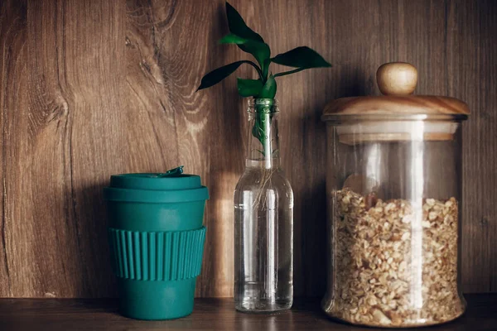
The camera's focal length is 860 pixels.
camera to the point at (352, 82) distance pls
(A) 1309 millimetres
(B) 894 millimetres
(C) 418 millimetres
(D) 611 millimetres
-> (B)
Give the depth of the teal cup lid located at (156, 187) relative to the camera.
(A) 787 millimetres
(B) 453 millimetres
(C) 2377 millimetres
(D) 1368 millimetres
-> (A)
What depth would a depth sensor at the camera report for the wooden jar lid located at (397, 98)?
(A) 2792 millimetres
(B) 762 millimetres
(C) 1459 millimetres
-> (B)
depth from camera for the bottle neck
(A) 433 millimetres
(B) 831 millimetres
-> (B)
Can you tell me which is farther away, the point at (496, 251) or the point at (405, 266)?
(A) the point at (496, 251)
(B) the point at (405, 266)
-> (A)
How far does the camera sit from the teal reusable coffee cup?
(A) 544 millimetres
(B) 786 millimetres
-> (B)
